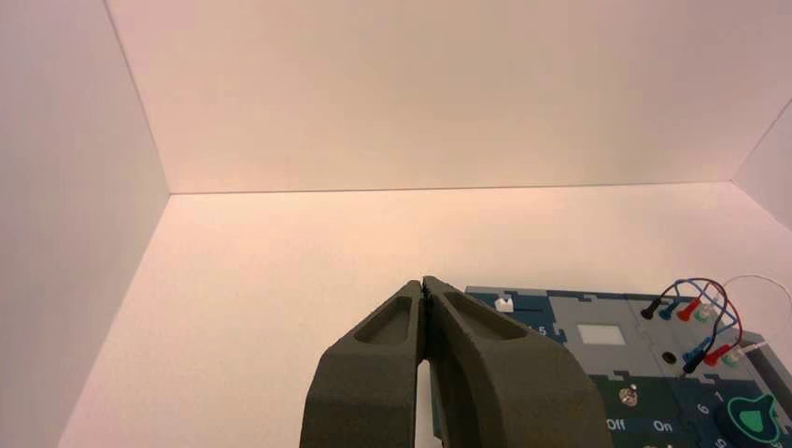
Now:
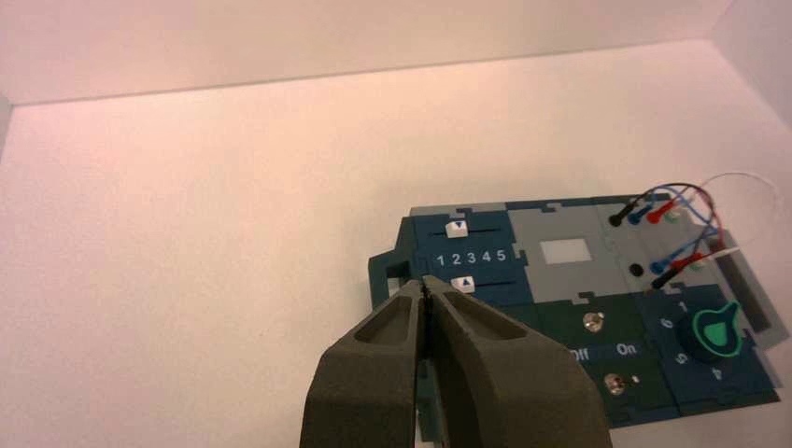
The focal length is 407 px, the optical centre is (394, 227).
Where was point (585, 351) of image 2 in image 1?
[621, 422]
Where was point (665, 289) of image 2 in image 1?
[699, 378]
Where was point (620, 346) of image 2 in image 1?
[657, 423]
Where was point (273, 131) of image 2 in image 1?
[355, 226]
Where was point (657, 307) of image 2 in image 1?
[692, 393]
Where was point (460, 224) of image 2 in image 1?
[507, 300]
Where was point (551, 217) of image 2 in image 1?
[587, 305]
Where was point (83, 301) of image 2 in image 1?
[194, 338]
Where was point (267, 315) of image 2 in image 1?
hidden
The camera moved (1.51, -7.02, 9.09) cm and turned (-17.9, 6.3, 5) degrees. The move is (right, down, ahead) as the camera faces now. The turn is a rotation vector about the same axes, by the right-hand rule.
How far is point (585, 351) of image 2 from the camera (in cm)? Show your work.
Same point in image 1: (621, 422)
Lens distortion: small
Without the rotation = (621, 422) rotated by (17.9, -6.3, -5) degrees = (559, 261)
Shift in y = 261 - 351 = -90 px
Pixels from centre = 261 - 227 = 34 px
Depth = (focal length × move down - pixels from centre × move ahead) / shift = (407 × (-7.02) - 34 × 9.09) / (-90) = (-2857.14 - 309.06) / (-90) = -3166.2 / (-90) = 35.2 cm
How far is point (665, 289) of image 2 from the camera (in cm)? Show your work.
Same point in image 1: (699, 378)
Lens distortion: small
Without the rotation = (699, 378) rotated by (17.9, -6.3, -5) degrees = (626, 217)
Shift in y = 217 - 289 = -72 px
Pixels from centre = 217 - 227 = -10 px
Depth = (focal length × move down - pixels from centre × move ahead) / shift = (407 × (-7.02) - (-10) × 9.09) / (-72) = (-2857.14 - (-90.9)) / (-72) = -2766.24 / (-72) = 38.4 cm
